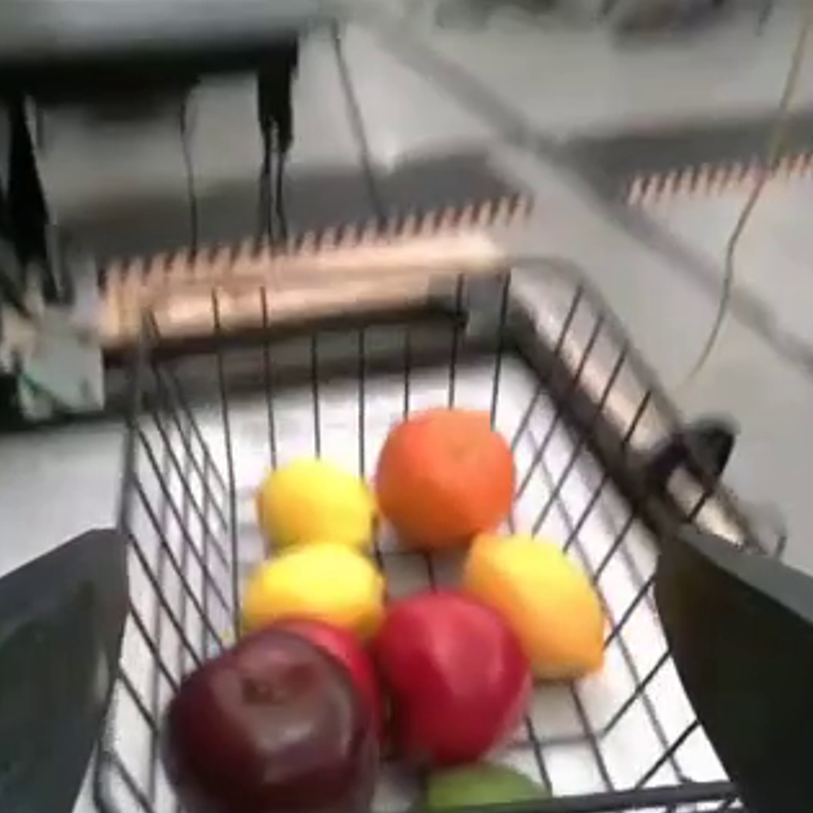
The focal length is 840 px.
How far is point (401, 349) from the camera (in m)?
0.49
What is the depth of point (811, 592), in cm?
8.4
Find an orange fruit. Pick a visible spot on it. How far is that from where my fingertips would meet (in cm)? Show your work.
Where the fingertips would meet: at (394, 571), depth ~ 10.9 cm
Orange fruit: at (445, 476), depth ~ 34.1 cm
Ahead = object depth - fingertip depth = 34.1 - 10.9 = 23.2 cm
Right of the fingertips ~ 4.3 cm
Down from the fingertips ~ 0.1 cm
Straight-line distance = sqrt(ahead**2 + right**2 + down**2) = sqrt(23.2**2 + 4.3**2 + 0.1**2) = 23.6 cm
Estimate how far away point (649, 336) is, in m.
1.74
